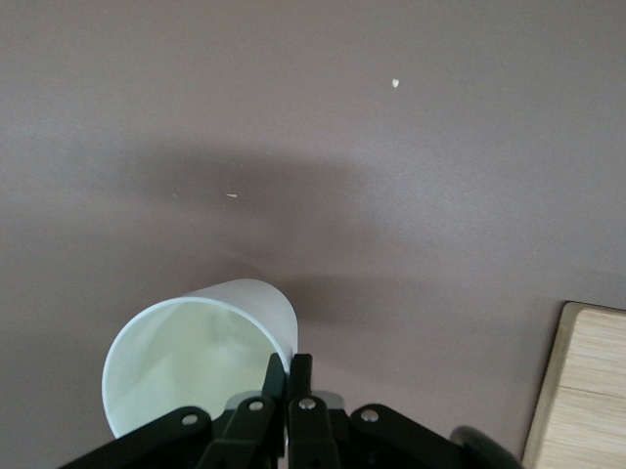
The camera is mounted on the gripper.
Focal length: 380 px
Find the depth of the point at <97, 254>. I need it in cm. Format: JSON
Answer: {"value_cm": 26.0}
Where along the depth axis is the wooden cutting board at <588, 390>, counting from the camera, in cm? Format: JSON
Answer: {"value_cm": 23.8}
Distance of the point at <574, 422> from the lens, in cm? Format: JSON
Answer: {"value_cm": 24.1}
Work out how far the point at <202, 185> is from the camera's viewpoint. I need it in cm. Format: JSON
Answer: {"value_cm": 25.0}
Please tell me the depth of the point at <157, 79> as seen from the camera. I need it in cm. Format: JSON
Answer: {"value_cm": 24.4}
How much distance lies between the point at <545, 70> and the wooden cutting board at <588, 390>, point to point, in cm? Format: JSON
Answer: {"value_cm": 20.2}
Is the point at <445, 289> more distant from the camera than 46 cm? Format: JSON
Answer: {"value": false}
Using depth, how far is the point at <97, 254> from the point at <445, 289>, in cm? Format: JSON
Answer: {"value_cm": 23.8}
